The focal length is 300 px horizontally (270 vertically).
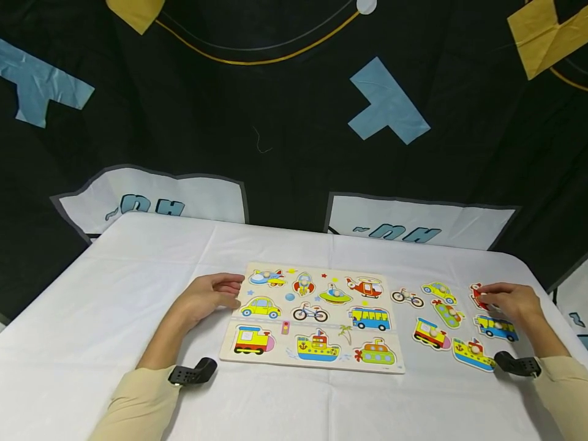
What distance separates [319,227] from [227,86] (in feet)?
1.284

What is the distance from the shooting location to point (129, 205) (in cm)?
75.5

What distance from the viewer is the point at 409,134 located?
20.72 inches

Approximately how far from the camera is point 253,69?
46.3 cm

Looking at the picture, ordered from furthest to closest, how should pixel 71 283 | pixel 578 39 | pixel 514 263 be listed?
pixel 514 263
pixel 71 283
pixel 578 39

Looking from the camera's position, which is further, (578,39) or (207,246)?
(207,246)

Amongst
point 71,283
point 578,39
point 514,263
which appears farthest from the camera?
point 514,263

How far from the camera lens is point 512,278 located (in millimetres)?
649

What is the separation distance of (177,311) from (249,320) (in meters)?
0.129

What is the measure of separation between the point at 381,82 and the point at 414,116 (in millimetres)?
89

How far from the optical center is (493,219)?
65.0cm

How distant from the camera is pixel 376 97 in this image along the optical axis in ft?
1.595

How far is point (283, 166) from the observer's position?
1.966 ft

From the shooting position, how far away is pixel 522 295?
50.4cm

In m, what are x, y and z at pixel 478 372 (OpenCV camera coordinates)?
(0.303, 0.279, 0.469)

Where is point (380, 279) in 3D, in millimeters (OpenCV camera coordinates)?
(186, 142, 629)

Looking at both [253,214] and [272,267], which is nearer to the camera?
[272,267]

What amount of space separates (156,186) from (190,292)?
33.3cm

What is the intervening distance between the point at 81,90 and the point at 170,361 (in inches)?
20.18

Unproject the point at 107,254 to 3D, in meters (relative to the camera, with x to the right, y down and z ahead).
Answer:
(-0.385, 0.079, 0.652)

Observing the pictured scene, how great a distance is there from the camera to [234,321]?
0.527 metres

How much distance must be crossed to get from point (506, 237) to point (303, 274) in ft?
1.652

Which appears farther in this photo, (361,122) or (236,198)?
(236,198)
